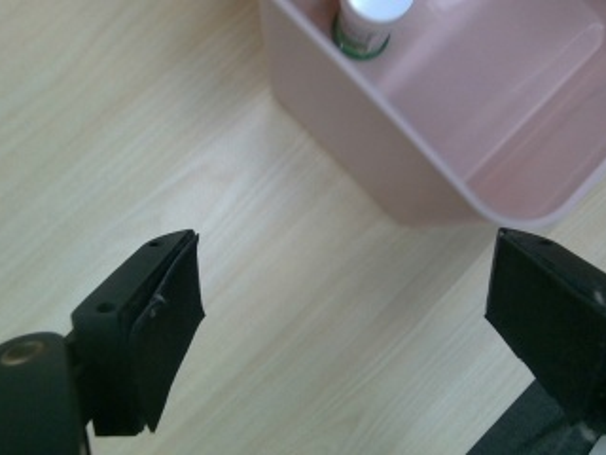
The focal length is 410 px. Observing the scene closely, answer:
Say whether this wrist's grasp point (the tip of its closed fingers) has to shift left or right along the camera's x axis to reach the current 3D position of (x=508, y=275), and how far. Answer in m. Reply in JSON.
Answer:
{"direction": "right", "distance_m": 0.036}

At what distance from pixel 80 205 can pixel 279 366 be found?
164 mm

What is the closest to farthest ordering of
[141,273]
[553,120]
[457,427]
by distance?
[141,273] → [553,120] → [457,427]

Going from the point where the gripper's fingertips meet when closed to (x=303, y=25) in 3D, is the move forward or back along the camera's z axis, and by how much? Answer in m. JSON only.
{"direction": "forward", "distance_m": 0.031}

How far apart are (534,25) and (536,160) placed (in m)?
0.134

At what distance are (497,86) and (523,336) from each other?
244 mm

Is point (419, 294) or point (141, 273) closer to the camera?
point (141, 273)

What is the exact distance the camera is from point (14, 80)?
0.852 ft

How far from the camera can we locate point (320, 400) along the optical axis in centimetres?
26.6

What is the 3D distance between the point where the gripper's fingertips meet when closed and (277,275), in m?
0.159

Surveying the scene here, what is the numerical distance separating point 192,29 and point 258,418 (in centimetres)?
25.7

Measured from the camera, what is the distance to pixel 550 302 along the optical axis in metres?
0.078

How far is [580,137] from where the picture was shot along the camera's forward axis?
18.9cm

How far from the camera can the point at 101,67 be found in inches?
10.39

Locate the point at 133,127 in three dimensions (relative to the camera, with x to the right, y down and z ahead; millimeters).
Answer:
(-110, -64, 264)

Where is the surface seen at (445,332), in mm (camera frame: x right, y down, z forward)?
(95, 70, 273)

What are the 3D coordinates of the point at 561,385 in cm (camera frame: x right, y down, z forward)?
(4.8, 3.0, 7.6)

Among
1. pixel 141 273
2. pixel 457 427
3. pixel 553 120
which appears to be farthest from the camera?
pixel 457 427

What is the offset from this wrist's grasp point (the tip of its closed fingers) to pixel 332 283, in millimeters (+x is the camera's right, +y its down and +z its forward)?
(8, 30, 157)

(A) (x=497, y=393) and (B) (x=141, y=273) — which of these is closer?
(B) (x=141, y=273)

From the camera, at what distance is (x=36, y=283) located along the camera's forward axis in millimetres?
256

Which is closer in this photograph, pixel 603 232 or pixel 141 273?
pixel 141 273

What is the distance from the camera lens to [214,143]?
267 mm

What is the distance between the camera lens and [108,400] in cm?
6.8

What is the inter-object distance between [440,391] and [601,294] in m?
0.229

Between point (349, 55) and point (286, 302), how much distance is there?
0.168m

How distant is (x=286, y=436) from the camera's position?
264mm
